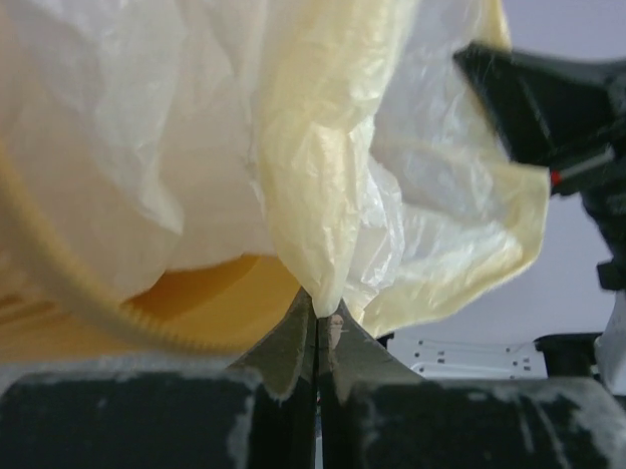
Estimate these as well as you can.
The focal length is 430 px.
How much distance separates the camera from the surface at 298,339?
9.4 centimeters
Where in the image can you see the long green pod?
I don't see any long green pod in this image.
What depth would a depth sensor at the camera report for the bag at 323,174?
12.1 centimeters
Which object has the greater depth, the surface at 511,219 or the surface at 317,258?
the surface at 511,219
